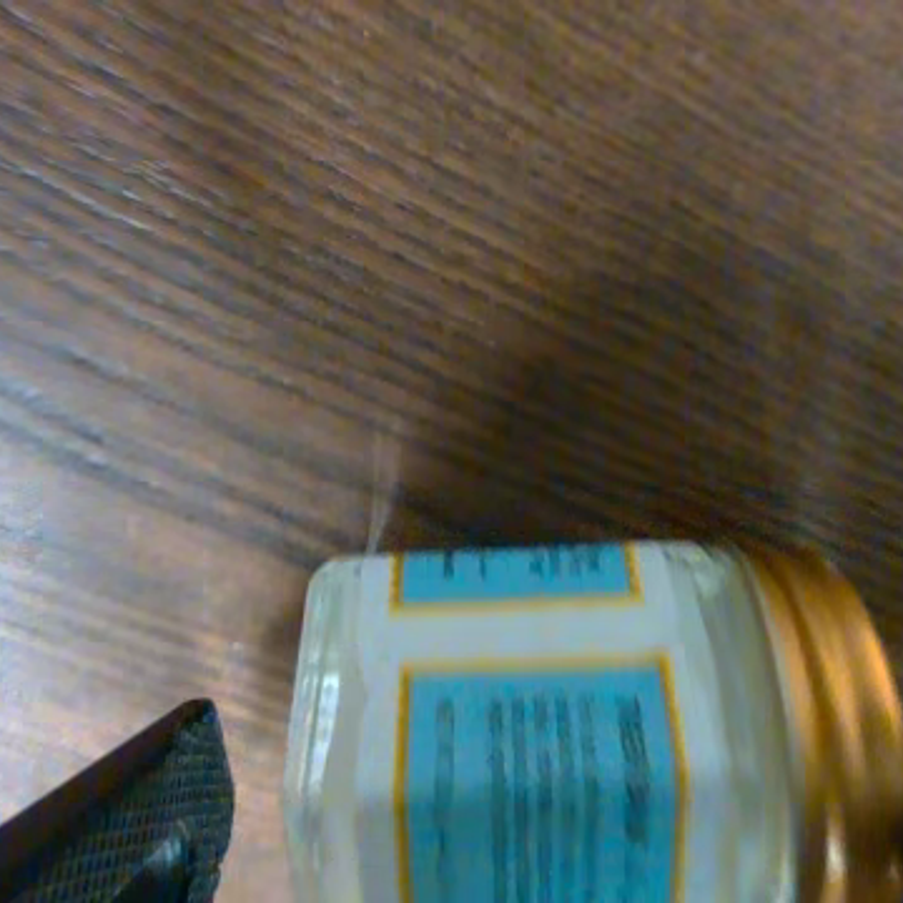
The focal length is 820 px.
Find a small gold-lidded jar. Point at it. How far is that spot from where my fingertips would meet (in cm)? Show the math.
Where the fingertips would meet: at (520, 742), depth ≈ 9.5 cm
Small gold-lidded jar: at (600, 716), depth ≈ 7.2 cm
Ahead = object depth - fingertip depth = 7.2 - 9.5 = -2.3 cm
Right of the fingertips ≈ 0.7 cm
Down from the fingertips ≈ -1.1 cm
Total distance = √(ahead² + right² + down²) = √((-2.3)² + 0.7² + (-1.1)²) = 2.6 cm
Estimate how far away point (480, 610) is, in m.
0.081
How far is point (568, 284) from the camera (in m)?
0.091
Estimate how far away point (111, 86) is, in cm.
8.3
